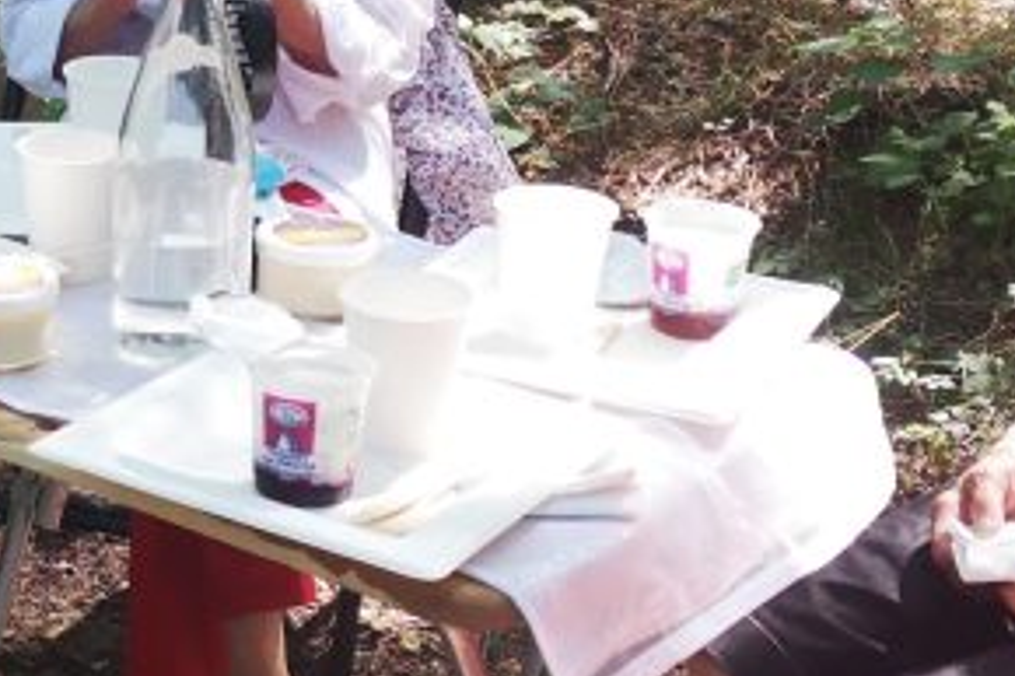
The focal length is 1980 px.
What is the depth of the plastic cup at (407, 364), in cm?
169.6
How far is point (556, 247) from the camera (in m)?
1.94
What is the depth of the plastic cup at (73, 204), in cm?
205.5
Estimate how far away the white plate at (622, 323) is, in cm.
190.9
